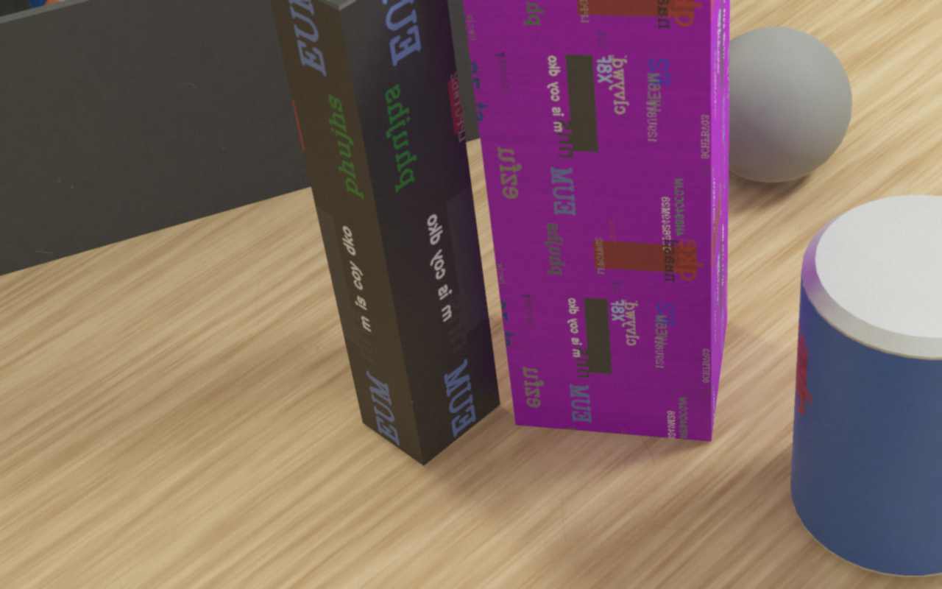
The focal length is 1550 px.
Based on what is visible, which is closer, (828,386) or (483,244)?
(828,386)

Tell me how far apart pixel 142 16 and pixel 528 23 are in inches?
9.04

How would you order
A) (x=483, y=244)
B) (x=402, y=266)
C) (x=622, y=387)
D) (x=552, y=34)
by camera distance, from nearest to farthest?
(x=552, y=34)
(x=402, y=266)
(x=622, y=387)
(x=483, y=244)

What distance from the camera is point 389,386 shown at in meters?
0.560

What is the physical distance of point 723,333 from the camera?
0.596 metres

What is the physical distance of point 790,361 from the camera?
598mm

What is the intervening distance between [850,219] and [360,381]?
0.631 feet

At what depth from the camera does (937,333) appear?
446 mm

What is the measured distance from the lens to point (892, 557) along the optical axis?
507 mm

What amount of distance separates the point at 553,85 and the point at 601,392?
0.135m

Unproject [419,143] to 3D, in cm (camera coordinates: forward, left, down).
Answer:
(49.6, 1.6, -4.8)

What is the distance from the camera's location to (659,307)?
531 mm

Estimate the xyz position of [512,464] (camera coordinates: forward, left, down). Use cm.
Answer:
(57.3, -1.5, 6.3)

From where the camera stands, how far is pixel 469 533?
551mm

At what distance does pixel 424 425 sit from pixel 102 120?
0.678 ft

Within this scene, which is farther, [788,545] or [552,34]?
[788,545]

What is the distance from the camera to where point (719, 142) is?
51.4cm

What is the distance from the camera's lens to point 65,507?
0.580 m

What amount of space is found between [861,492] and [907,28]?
34.0 cm

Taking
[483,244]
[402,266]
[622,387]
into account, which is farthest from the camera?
[483,244]

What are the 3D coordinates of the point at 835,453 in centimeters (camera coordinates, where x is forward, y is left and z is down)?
(49.1, -11.6, 5.1)

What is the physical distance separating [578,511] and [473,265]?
96 mm
